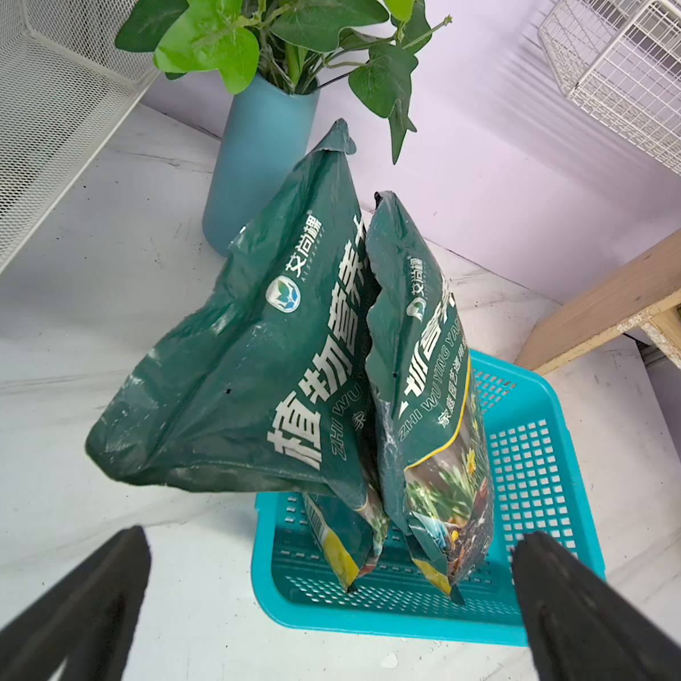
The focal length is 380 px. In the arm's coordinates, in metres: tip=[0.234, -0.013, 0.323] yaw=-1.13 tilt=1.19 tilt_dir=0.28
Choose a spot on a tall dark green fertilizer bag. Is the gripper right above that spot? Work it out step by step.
Tall dark green fertilizer bag: at (242, 410)
Going straight down, the gripper lands at: (202, 633)
Gap right in the picture ≈ -0.024 m (as if seen from straight overhead; perspective puts the point's pixel right of the landing spot)
Gap up in the picture ≈ 0.059 m
Picture right, in the arm's axes = (cos(yaw), sin(yaw)) = (cos(-1.13), sin(-1.13)) = (0.427, -0.904)
Picture up, in the arm's axes = (-sin(yaw), cos(yaw)) = (0.904, 0.427)
Move = gap right × picture right + gap up × picture up = -0.024 × (0.427, -0.904) + 0.059 × (0.904, 0.427) = (0.043, 0.047) m
New position = tip + move = (0.234, -0.013) + (0.043, 0.047) = (0.277, 0.034) m
Length of the move = √(0.043² + 0.047²) = 0.064 m
Lined up (within 0.02 m)? 0.064 ≥ 0.02, so no
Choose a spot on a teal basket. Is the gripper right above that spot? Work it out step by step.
Teal basket: at (393, 604)
Going straight down, the gripper lands at: (202, 633)
Gap right in the picture ≈ 0.135 m
Gap up in the picture ≈ 0.017 m
Picture right, in the arm's axes = (cos(yaw), sin(yaw)) = (cos(-1.13), sin(-1.13)) = (0.427, -0.904)
Picture up, in the arm's axes = (-sin(yaw), cos(yaw)) = (0.904, 0.427)
Move = gap right × picture right + gap up × picture up = 0.135 × (0.427, -0.904) + 0.017 × (0.904, 0.427) = (0.073, -0.115) m
New position = tip + move = (0.234, -0.013) + (0.073, -0.115) = (0.307, -0.128) m
Length of the move = √(0.073² + (-0.115)²) = 0.136 m
Lined up (within 0.02 m)? 0.136 ≥ 0.02, so no
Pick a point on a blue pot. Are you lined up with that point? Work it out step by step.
Blue pot: at (268, 126)
Going straight down, the gripper lands at: (202, 633)
Gap right in the picture ≈ -0.041 m (as if seen from straight overhead; perspective puts the point's pixel right of the landing spot)
Gap up in the picture ≈ 0.341 m
Picture right, in the arm's axes = (cos(yaw), sin(yaw)) = (cos(-1.13), sin(-1.13)) = (0.427, -0.904)
Picture up, in the arm's axes = (-sin(yaw), cos(yaw)) = (0.904, 0.427)
Move = gap right × picture right + gap up × picture up = -0.041 × (0.427, -0.904) + 0.341 × (0.904, 0.427) = (0.291, 0.183) m
New position = tip + move = (0.234, -0.013) + (0.291, 0.183) = (0.525, 0.170) m
Length of the move = √(0.291² + 0.183²) = 0.344 m
Lined up (within 0.02 m)? 0.344 ≥ 0.02, so no
